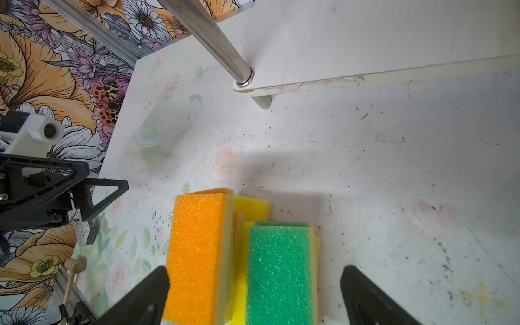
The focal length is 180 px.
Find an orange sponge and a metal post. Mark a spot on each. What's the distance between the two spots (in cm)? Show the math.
Orange sponge: at (199, 252), depth ~ 17.7 cm
Metal post: at (197, 16), depth ~ 18.0 cm
Difference in the image plane ~ 21.6 cm
Depth difference = 18.0 - 17.7 = 0.3 cm
Total distance = sqrt(difference in the image plane**2 + depth difference**2) = sqrt(21.6**2 + 0.3**2) = 21.6 cm
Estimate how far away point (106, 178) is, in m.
0.56
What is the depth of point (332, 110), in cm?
25.6
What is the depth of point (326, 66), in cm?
20.3
